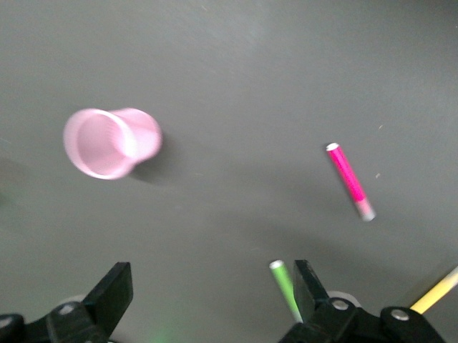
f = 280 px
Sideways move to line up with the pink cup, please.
181 millimetres to the left
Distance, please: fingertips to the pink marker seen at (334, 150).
about 298 millimetres
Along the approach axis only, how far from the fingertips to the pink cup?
about 264 millimetres
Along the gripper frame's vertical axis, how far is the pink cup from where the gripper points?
87 millimetres up
